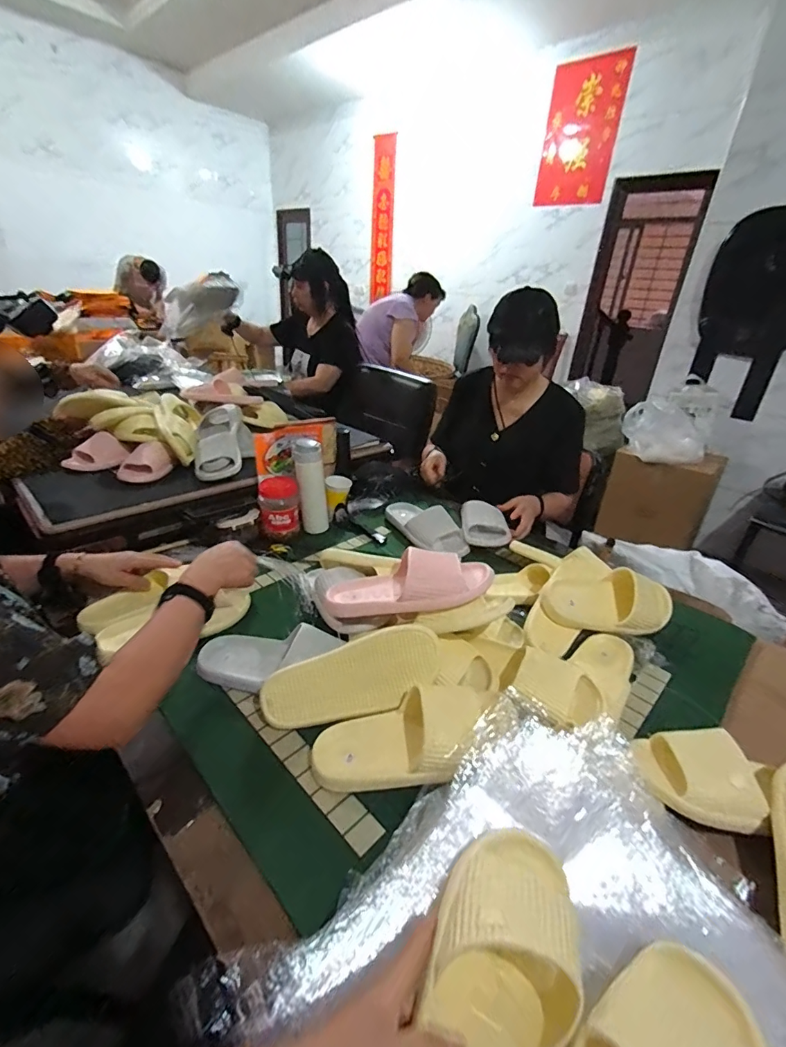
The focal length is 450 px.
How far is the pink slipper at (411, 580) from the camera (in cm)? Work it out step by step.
Edges: (326, 592), (493, 579)
True span parallel to the image plane ≈ 25.9 cm
Span in pixels = √((493 - 326)² + (592 - 579)²) = 168 px
Distance from the camera = focal length × true span / span in pixels = 450 × 25.9 / 168 = 69.4 cm
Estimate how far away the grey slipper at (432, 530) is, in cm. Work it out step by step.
Edges: (384, 516), (463, 535)
True span parallel to the image plane ≈ 20.2 cm
Span in pixels = √((463 - 384)² + (535 - 516)²) = 81 px
Distance from the camera = focal length × true span / span in pixels = 450 × 20.2 / 81 = 112.2 cm
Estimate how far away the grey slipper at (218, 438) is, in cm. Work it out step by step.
Edges: (218, 405), (218, 481)
True span parallel to the image plane ≈ 20.0 cm
Span in pixels = 481 - 405 = 76 px
Distance from the camera = focal length × true span / span in pixels = 450 × 20.0 / 76 = 118.4 cm
